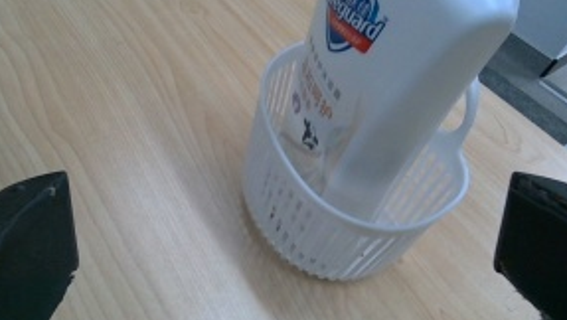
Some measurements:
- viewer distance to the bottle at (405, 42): 158 millimetres
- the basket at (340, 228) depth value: 211 millimetres
